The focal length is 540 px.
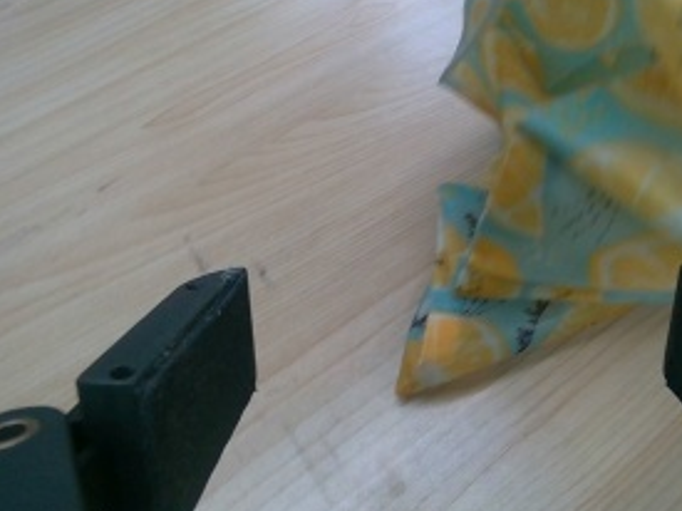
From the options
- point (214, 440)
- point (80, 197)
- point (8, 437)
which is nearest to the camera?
point (8, 437)

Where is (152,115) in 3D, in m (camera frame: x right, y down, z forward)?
(-0.097, -0.073, 0.295)

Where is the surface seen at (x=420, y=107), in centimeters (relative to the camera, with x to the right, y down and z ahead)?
(4.0, -7.3, 26.4)

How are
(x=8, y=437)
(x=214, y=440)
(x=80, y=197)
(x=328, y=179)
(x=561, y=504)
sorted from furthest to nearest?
(x=80, y=197)
(x=328, y=179)
(x=561, y=504)
(x=214, y=440)
(x=8, y=437)

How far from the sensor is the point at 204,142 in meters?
0.277

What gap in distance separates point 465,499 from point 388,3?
268mm

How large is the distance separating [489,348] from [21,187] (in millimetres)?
241

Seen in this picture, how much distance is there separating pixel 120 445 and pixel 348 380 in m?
0.134

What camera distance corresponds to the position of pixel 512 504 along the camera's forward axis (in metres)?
0.164

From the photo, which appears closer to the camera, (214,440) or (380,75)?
(214,440)

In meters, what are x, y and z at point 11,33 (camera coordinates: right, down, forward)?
(-0.202, -0.137, 0.359)

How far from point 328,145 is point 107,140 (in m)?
0.117

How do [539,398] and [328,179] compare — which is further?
[328,179]

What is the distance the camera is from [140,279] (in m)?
0.240

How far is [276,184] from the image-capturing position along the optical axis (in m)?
0.254

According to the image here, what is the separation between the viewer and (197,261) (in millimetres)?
239

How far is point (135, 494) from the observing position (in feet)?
0.228

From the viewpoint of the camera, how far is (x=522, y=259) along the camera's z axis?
0.171 meters

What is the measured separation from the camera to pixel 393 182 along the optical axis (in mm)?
242

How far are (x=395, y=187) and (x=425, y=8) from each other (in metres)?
0.129

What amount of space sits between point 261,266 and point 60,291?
3.45 inches

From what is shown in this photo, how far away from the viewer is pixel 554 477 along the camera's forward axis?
165mm

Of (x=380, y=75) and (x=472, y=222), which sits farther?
(x=380, y=75)
